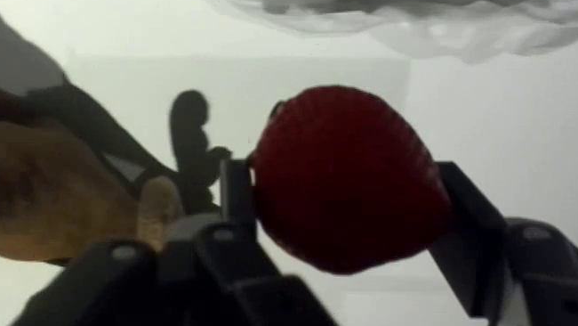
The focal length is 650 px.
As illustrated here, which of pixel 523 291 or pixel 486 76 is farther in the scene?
pixel 486 76

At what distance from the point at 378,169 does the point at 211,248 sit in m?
0.045

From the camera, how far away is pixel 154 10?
27.7 centimetres

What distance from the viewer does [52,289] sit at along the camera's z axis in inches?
4.21

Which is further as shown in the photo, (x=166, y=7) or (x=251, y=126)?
(x=251, y=126)

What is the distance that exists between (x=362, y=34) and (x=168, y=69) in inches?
3.65

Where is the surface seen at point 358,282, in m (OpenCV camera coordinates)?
(0.043, 0.074, 0.424)

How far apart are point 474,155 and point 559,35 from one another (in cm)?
13.0

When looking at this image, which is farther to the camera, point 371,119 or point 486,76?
point 486,76

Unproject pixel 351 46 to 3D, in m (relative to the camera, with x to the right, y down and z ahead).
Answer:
(0.029, -0.055, 0.311)

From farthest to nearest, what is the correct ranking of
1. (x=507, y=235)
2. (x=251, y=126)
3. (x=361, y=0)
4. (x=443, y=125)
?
(x=443, y=125) > (x=251, y=126) > (x=361, y=0) > (x=507, y=235)

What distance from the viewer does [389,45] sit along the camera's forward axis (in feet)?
1.034

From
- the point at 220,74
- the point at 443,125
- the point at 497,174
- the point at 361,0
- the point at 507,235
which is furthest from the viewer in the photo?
the point at 497,174

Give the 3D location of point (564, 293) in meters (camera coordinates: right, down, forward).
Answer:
(0.041, 0.020, 0.106)

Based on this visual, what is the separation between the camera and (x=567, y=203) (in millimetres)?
418

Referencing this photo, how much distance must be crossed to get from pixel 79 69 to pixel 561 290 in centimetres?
23.5

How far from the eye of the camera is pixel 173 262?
0.411ft

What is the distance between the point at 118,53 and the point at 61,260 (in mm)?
97

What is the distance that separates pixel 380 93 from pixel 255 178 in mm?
189

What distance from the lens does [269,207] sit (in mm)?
152

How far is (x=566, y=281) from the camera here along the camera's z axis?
11.0 centimetres

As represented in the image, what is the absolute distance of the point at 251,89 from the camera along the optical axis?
0.314 metres

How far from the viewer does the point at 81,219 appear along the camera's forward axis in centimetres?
27.3
